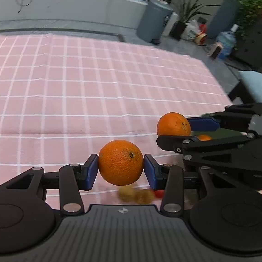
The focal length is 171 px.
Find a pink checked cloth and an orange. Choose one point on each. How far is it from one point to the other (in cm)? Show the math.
Pink checked cloth: pixel (53, 93), depth ≈ 31.2 cm
Orange: pixel (121, 162), depth ≈ 13.9 cm
Offset in the image plane ≈ 15.9 cm
Depth offset = 31.2 − 13.9 = 17.3 cm
Distance = √(offset in the image plane² + depth offset²) = √(15.9² + 17.3²) = 23.5 cm
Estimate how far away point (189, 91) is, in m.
0.464
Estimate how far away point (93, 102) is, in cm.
32.8
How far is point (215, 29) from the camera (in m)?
2.008
